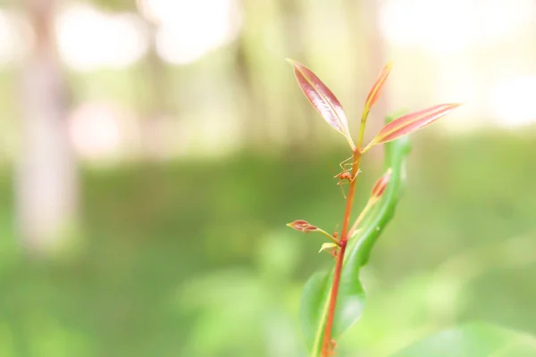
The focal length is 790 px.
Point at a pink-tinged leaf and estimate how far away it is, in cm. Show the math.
Pixel: (412, 122)
Endpoints: (372, 140), (460, 103)
Span in pixels = √((460 − 372)² + (140 − 103)²) = 95 px
Physical span ≈ 3.5 cm
Depth = focal length × physical span ÷ span in pixels = 790 × 3.5 ÷ 95 = 29.1 cm
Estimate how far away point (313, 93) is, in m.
0.295
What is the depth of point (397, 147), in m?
0.316
